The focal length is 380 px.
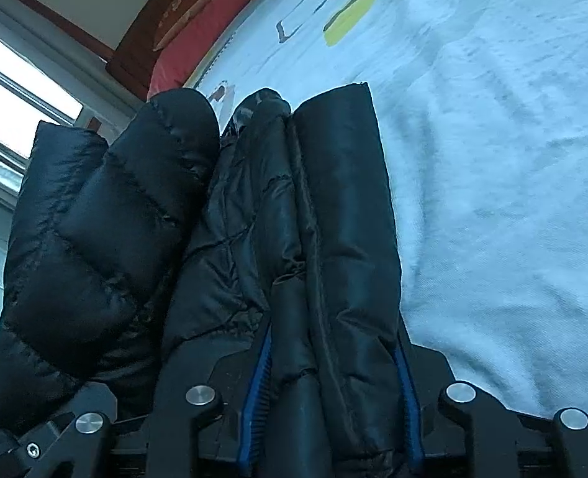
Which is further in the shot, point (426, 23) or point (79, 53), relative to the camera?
point (79, 53)

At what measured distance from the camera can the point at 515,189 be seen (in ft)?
0.272

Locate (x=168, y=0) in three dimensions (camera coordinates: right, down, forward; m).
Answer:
(-0.603, -1.069, 1.422)

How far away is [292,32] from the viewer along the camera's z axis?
352 millimetres

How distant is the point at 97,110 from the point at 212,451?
197.7 centimetres

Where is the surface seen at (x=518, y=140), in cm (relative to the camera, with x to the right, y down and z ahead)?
(6.0, -2.7, 8.7)

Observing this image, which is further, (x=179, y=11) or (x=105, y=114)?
(x=105, y=114)

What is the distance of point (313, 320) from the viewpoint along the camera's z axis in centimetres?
10.8

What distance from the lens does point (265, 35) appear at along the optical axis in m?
0.458

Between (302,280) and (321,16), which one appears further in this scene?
(321,16)

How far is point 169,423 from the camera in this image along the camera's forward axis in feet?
0.229

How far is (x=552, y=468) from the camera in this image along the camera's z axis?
0.053m

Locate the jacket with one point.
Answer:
[104,234]

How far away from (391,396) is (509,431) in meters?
0.033

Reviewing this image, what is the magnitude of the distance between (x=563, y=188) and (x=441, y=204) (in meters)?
0.037

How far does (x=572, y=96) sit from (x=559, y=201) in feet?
0.104

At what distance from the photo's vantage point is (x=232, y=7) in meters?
1.050

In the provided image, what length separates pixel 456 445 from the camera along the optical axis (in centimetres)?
6.2
